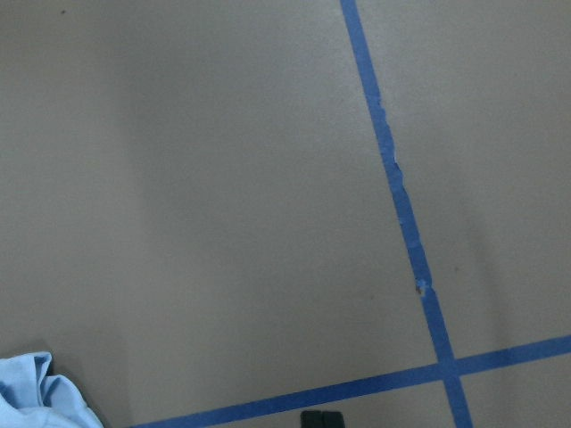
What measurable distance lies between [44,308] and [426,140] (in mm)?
294

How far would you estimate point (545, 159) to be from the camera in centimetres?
25.8

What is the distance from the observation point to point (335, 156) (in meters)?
0.28

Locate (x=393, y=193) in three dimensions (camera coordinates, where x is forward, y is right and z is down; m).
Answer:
(0.270, 0.070, -0.012)

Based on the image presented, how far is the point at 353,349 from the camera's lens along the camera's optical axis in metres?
0.26

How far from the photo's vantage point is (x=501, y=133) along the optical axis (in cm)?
26.4

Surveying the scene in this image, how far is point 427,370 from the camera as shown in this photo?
0.831 ft

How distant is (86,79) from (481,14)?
28.9 centimetres

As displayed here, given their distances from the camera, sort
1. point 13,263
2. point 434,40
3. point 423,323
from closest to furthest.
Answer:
point 423,323, point 434,40, point 13,263

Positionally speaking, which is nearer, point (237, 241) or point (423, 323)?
point (423, 323)

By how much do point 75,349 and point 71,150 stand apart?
147 mm

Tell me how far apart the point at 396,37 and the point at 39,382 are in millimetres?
348

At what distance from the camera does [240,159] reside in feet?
0.95

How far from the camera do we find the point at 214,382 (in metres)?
0.27

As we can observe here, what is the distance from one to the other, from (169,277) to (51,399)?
11.9 cm

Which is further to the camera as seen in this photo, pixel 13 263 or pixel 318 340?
pixel 13 263

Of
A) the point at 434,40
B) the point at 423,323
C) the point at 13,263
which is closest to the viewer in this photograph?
the point at 423,323

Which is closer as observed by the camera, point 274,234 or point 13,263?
point 274,234

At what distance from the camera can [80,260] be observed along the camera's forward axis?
29.9cm

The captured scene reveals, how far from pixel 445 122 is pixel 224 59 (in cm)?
16.2

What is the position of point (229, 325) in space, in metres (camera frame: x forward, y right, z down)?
(0.276, -0.038, 0.075)

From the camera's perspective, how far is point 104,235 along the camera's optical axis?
299mm

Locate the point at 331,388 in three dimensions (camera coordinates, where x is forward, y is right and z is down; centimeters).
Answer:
(26.1, 2.8, 11.1)
